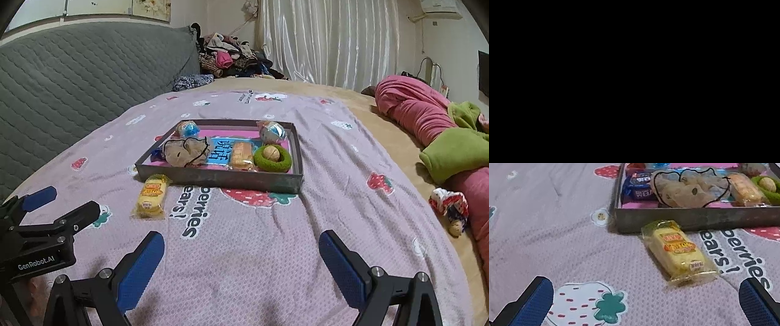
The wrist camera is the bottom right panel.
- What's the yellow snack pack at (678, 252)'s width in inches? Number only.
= 1.7
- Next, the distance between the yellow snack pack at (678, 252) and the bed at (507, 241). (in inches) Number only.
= 8.5
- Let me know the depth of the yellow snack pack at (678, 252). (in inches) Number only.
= 8.8
